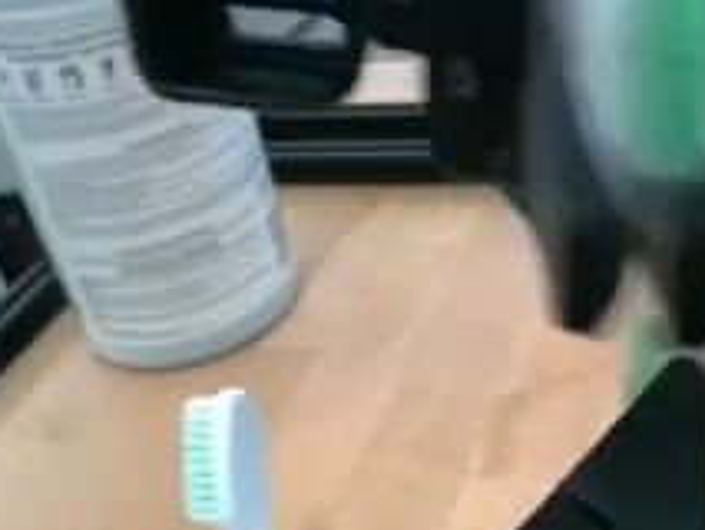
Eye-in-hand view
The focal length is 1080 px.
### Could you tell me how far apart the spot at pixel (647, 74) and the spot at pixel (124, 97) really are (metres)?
0.403 m

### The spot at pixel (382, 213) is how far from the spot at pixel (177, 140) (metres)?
0.169 m

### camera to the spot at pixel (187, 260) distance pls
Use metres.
0.518 m

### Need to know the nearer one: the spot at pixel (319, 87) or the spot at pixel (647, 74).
the spot at pixel (647, 74)

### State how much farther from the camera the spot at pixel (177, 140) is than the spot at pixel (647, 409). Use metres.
0.402 m

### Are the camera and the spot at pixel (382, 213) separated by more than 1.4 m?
no

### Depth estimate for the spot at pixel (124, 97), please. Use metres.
0.474 m

